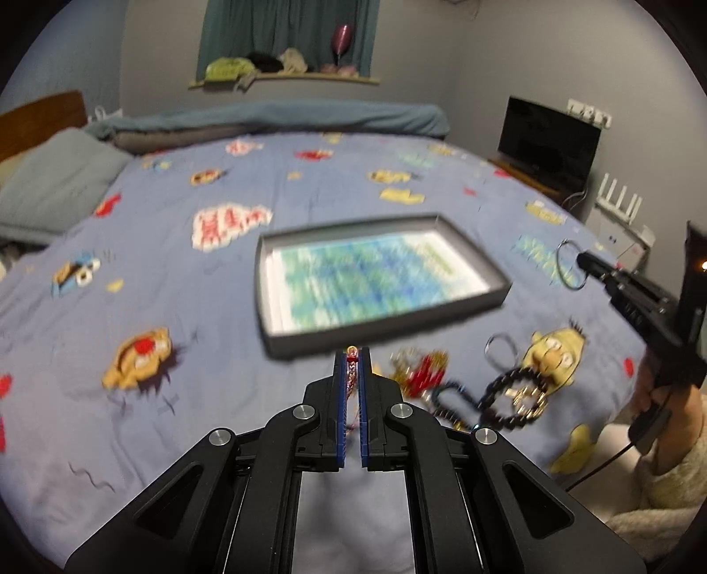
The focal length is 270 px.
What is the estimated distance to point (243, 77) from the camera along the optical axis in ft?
4.933

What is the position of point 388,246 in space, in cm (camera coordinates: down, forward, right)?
(-7.0, 41.3, 5.4)

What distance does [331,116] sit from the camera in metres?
1.065

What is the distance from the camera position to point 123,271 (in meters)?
0.313

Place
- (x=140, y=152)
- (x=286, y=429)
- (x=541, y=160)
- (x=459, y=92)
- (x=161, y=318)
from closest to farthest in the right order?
(x=286, y=429)
(x=161, y=318)
(x=140, y=152)
(x=541, y=160)
(x=459, y=92)

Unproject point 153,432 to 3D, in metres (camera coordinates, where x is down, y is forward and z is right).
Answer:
(0.124, 0.169, -0.178)

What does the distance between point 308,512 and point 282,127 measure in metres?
1.278

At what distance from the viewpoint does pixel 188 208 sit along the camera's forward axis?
473 millimetres

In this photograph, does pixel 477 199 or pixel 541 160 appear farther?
pixel 541 160

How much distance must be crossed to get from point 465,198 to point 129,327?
2.357 ft

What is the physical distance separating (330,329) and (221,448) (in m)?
0.191

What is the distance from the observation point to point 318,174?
650 millimetres

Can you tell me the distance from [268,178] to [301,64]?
207.5 cm

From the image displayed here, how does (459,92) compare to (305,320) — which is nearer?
(305,320)

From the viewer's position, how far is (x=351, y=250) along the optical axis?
1.303ft

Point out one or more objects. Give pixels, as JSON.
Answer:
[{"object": "chunky black bead bracelet", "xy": [513, 398]}, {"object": "small thin ring", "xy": [502, 351]}, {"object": "thin red-and-pink braided cord bracelet", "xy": [351, 375]}]

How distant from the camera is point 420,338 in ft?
0.928

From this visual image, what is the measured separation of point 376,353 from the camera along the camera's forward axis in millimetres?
267
